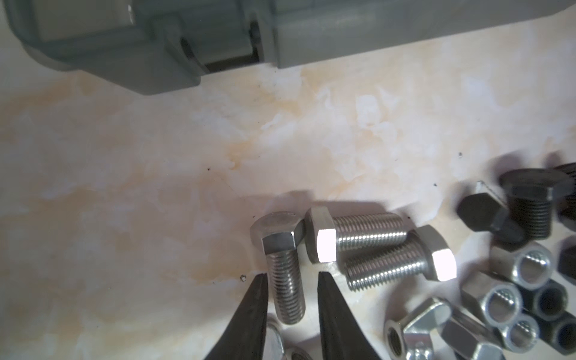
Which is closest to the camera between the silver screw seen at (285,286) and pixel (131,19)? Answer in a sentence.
Comparing the silver screw seen at (285,286) and pixel (131,19), the smaller distance from the camera belongs to pixel (131,19).
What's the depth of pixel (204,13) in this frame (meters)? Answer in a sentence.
In this image, the depth of pixel (204,13) is roughly 0.059 meters.
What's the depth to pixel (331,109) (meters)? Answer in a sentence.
Pixel (331,109) appears at a camera distance of 0.110 meters.
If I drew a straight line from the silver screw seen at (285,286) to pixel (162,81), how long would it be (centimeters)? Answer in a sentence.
The segment joining the silver screw seen at (285,286) and pixel (162,81) has a length of 10.6 centimeters.
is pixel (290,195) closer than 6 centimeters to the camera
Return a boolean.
false
